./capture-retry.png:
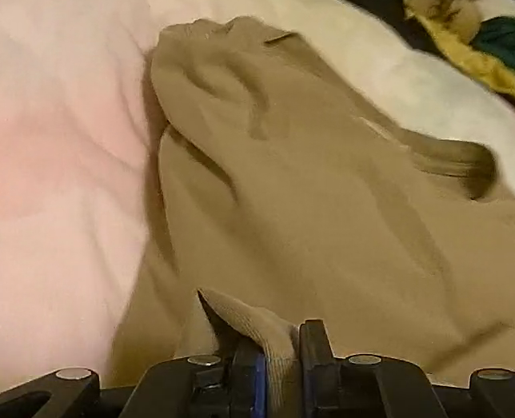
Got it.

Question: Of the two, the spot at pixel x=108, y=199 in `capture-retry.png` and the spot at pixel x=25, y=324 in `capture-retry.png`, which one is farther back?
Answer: spot at pixel x=108, y=199 in `capture-retry.png`

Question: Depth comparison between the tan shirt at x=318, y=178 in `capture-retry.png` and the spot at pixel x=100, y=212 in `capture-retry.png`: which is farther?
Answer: tan shirt at x=318, y=178 in `capture-retry.png`

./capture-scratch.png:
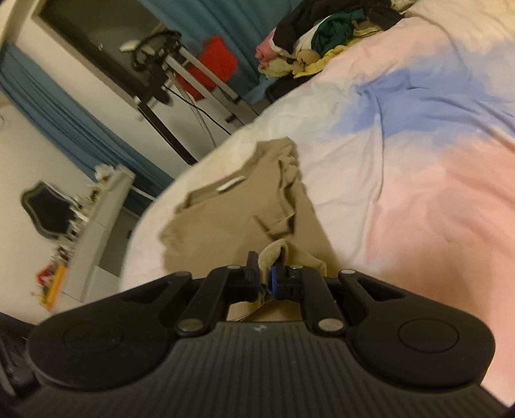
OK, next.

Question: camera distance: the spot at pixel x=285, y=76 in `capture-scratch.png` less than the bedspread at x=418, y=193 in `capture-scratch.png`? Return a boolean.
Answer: False

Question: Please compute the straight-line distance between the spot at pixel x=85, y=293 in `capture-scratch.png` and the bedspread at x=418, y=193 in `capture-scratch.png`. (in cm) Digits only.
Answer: 144

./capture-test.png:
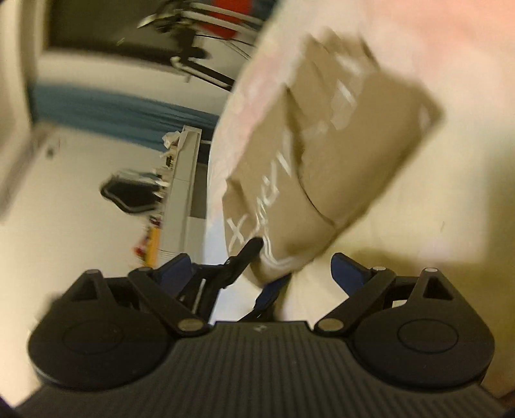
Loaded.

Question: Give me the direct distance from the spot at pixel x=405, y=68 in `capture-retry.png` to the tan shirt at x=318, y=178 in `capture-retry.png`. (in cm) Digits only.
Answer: 24

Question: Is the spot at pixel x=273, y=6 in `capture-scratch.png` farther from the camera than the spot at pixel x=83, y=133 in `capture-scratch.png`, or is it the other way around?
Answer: spot at pixel x=83, y=133 in `capture-scratch.png`

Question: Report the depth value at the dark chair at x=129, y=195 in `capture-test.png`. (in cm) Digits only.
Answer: 168

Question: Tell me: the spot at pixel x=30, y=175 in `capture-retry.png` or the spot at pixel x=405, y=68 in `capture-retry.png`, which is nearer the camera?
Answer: spot at pixel x=30, y=175 in `capture-retry.png`

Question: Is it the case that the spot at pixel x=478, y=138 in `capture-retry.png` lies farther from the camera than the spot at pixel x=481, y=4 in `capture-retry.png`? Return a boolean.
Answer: False

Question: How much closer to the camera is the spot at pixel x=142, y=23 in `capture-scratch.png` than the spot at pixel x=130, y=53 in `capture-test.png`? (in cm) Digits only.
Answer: 29

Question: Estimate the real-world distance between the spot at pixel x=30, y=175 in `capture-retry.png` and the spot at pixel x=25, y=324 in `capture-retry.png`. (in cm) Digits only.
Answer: 7

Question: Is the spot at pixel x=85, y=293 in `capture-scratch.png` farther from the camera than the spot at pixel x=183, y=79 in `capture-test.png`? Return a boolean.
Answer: False

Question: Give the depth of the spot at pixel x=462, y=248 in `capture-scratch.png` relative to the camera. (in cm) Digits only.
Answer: 14

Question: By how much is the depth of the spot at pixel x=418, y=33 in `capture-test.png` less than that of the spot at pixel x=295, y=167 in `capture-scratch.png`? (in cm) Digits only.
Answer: 19

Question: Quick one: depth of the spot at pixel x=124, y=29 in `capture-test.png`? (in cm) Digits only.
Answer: 124

